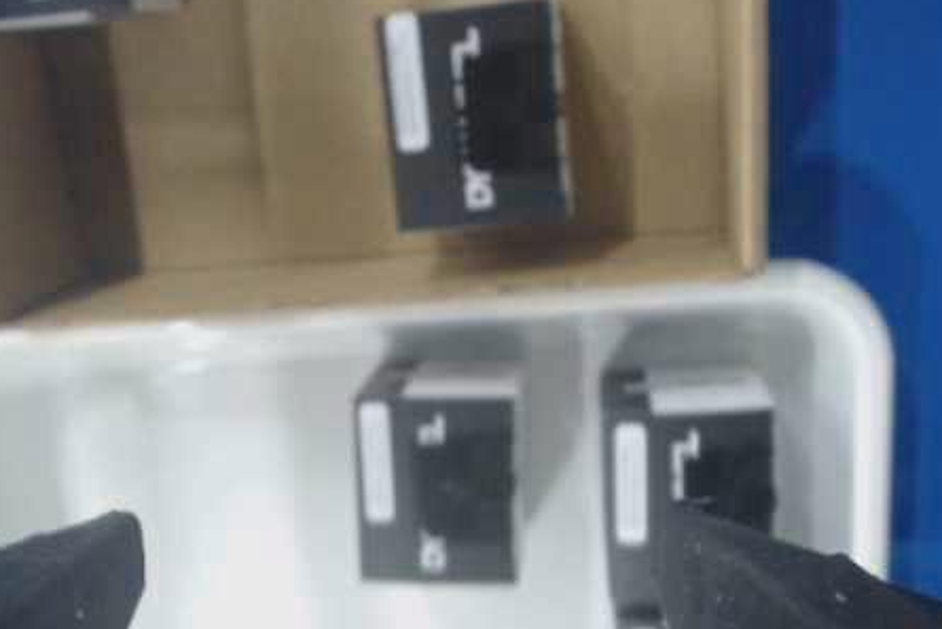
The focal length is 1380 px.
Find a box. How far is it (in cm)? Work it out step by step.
Pixel: (477, 70)
Endpoints: (391, 125), (559, 107)
Size in the image = √((559 - 391)² + (125 - 107)²) = 169 px
Actual size ≈ 4.4 cm
Depth = focal length · actual size / size in the image = 1380 · 4.4 / 169 = 35.9 cm
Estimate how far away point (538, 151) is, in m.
0.363
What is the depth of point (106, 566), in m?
0.143
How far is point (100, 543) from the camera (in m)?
0.140
